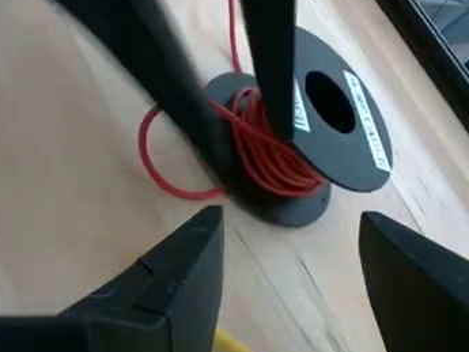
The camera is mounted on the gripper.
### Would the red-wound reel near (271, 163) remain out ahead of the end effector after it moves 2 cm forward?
yes

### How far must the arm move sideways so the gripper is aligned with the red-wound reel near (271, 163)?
Looks like 0.5 cm to the left.

